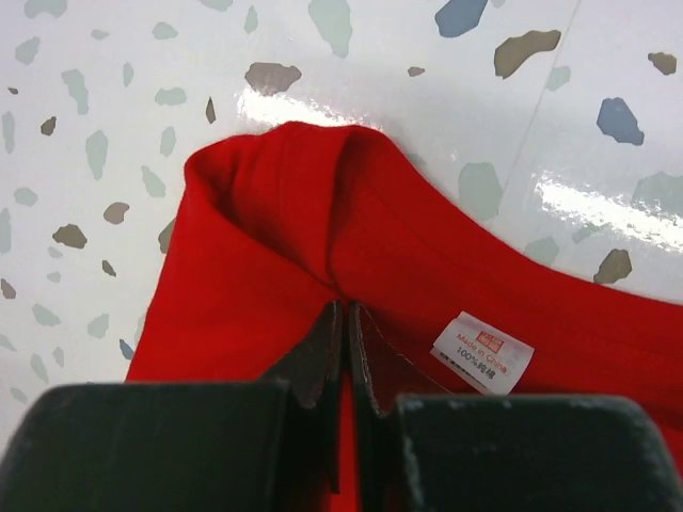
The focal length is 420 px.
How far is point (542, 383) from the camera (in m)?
0.134
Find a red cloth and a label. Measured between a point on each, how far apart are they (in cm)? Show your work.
Red cloth: at (302, 216), depth ≈ 14.3 cm
Label: at (489, 360), depth ≈ 13.6 cm
Difference in the image plane ≈ 7.8 cm
Depth difference = 14.3 - 13.6 = 0.7 cm
Straight-line distance = √(difference in the image plane² + depth difference²) = √(7.8² + 0.7²) = 7.8 cm
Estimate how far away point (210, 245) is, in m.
0.153
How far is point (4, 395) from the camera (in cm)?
21.6
